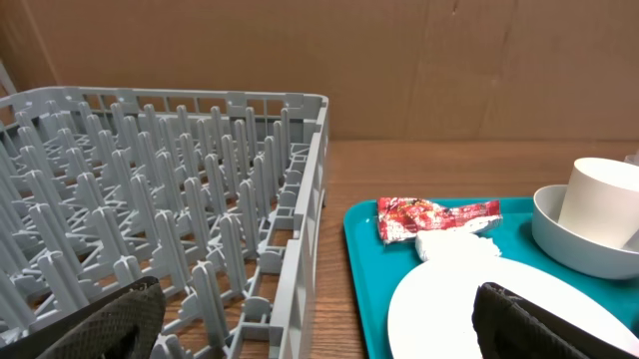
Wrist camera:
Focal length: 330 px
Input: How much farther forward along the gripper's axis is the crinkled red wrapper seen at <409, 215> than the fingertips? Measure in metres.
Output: 0.234 m.
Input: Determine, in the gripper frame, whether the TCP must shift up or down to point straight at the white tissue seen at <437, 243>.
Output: Down.
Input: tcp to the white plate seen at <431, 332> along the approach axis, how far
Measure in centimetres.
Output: 10.6 cm.
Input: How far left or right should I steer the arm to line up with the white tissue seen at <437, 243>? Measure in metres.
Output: Right: 0.115 m.
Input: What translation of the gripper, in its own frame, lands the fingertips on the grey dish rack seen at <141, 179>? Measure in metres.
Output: Left: 0.169 m / down: 0.062 m / forward: 0.204 m.
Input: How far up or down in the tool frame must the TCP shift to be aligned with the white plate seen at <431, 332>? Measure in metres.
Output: Down: 0.149 m.
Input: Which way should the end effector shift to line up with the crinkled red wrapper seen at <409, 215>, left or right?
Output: Right.
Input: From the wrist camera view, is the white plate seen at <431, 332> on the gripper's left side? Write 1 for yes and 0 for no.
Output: 0
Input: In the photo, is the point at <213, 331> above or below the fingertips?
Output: Below.
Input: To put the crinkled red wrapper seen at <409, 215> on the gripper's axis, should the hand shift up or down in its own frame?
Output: Down.
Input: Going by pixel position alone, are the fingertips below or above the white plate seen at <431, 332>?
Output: Above.
